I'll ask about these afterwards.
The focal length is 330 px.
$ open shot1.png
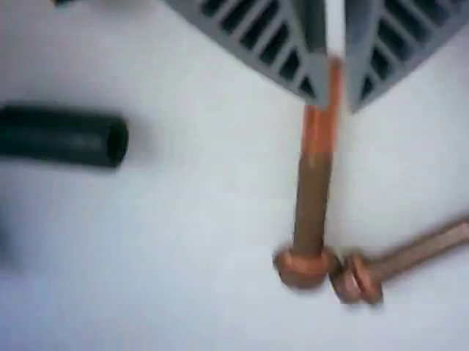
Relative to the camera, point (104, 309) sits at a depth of 8 in.
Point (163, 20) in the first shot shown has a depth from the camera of 9 in.
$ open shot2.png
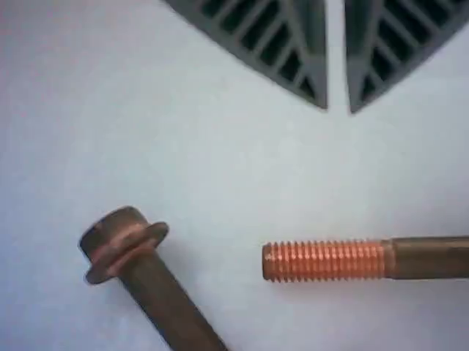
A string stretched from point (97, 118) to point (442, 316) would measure 10 in.
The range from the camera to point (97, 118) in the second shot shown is 7 in.
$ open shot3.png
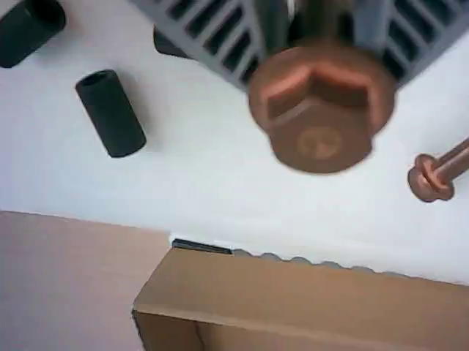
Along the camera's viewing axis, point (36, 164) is 10 in out.
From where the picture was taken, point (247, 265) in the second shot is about 8 in away.
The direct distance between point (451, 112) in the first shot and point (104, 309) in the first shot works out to 10 in.
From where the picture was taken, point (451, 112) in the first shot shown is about 9 in away.
